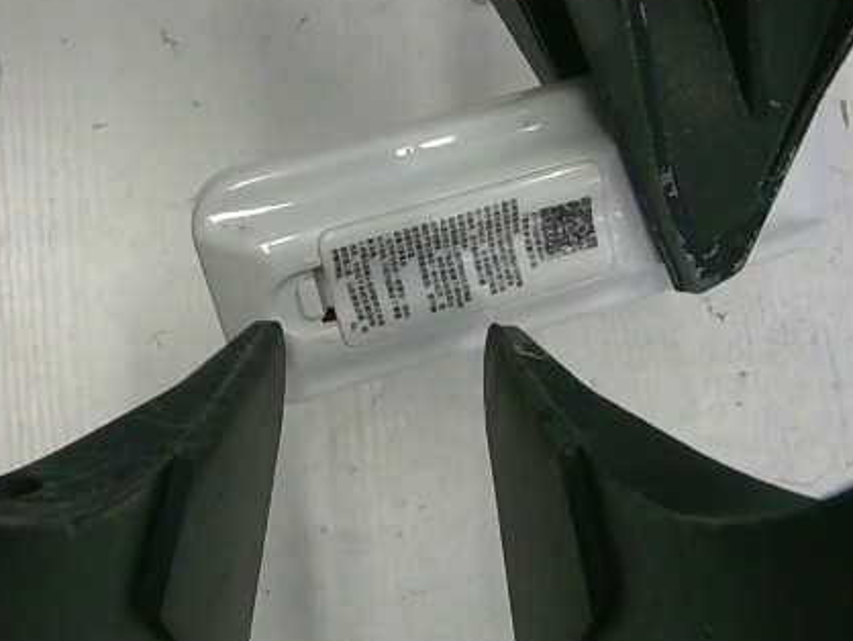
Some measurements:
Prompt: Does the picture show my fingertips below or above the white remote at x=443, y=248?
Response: below

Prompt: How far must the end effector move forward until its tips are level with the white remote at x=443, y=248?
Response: around 0.016 meters

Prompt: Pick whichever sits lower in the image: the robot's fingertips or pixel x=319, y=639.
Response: pixel x=319, y=639

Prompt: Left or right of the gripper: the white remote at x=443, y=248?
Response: right

